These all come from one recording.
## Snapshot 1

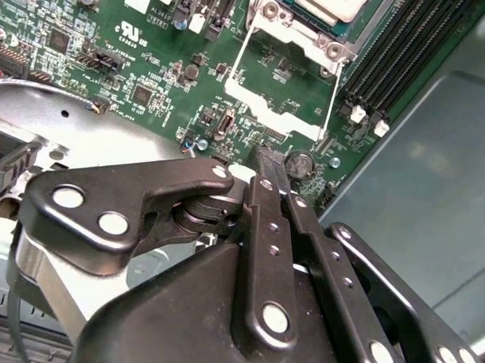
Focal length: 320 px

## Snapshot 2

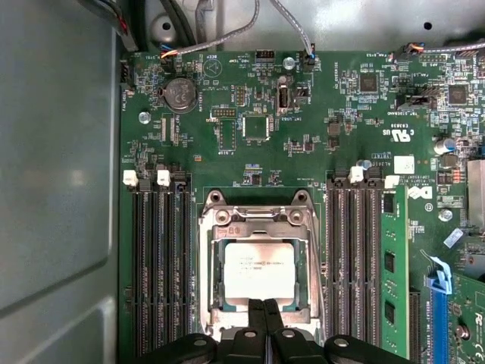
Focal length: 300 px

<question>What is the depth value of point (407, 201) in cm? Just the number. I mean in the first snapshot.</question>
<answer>18.5</answer>
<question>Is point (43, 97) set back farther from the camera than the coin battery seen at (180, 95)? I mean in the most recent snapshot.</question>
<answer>no</answer>
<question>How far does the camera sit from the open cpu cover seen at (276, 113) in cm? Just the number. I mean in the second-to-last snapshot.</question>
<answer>21.8</answer>
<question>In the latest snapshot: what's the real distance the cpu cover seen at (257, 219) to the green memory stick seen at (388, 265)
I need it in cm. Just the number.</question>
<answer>8.2</answer>
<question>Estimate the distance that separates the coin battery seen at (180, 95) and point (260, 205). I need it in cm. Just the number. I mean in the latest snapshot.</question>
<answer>8.7</answer>
